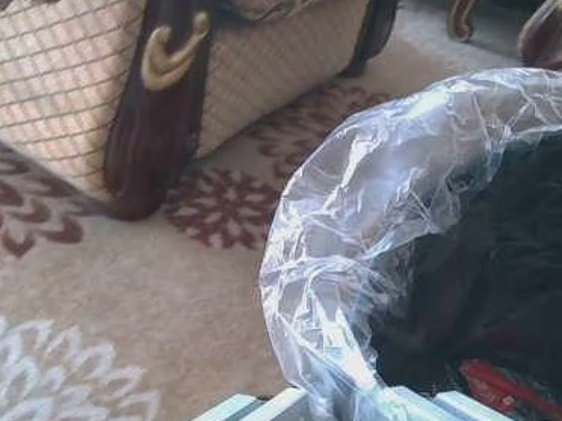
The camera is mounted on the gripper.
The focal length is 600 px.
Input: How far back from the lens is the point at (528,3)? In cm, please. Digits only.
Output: 237.2
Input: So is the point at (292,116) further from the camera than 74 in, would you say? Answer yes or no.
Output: No
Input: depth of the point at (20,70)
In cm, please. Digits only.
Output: 78.3
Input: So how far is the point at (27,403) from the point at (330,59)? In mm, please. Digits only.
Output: 921
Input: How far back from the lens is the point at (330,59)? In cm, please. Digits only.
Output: 128.4
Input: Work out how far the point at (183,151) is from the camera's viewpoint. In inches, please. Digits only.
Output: 35.6
